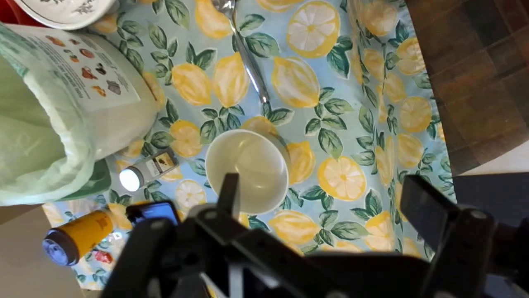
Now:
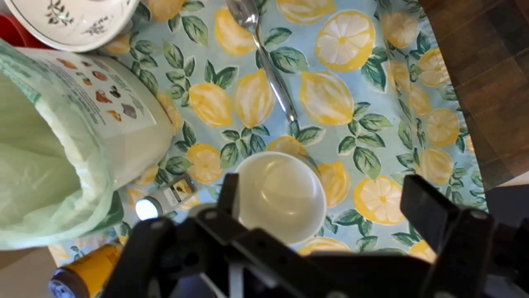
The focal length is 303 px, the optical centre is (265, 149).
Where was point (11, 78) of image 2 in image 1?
[1, 53]
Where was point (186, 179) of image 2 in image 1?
[168, 153]
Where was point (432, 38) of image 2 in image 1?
[410, 27]
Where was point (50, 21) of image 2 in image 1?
out of view
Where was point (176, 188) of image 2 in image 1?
[158, 160]
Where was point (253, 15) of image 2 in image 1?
[229, 1]
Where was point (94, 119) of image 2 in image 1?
[78, 93]
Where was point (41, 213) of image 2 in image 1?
[31, 177]
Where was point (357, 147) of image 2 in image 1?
[322, 129]
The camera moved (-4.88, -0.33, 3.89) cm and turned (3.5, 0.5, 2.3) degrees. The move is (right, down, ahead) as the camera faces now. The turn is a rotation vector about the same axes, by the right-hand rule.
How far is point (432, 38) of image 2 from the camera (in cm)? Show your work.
Match in image 1: (410, 27)
Lens distortion: small
With the camera's turn undone = (410, 27) rotated by (-3.5, -0.5, -2.3) degrees = (399, 43)
Shift in x = 399 − 432 = -33 px
Pixels from centre = 399 − 265 = 134 px
Depth = (focal length × move right − pixels from centre × move ahead) ÷ shift = (303 × (-4.88) − 134 × 3.89) ÷ (-33) = (-1478.64 − 521.26) ÷ (-33) = -1999.9 ÷ (-33) = 60.6 cm
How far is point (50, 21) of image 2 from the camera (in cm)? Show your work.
Match in image 1: out of view, so can't triangulate
Depth ≈ 51.8 cm
